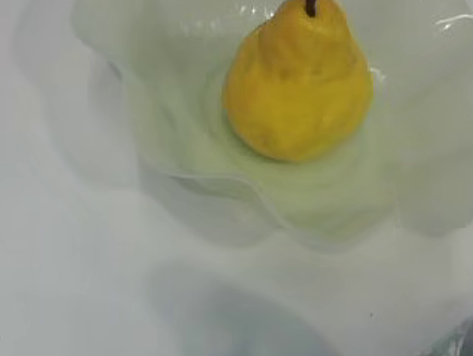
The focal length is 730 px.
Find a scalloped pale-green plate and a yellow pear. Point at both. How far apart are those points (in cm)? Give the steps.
Scalloped pale-green plate: at (448, 134), depth ~ 40.0 cm
Yellow pear: at (296, 78), depth ~ 32.9 cm
Gap across the image ~ 8.3 cm
Depth gap = 40.0 - 32.9 = 7.1 cm
Total distance = sqrt(gap across the image**2 + depth gap**2) = sqrt(8.3**2 + 7.1**2) = 10.9 cm
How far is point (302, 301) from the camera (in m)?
0.345
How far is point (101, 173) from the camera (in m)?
0.343
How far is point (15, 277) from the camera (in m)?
0.305
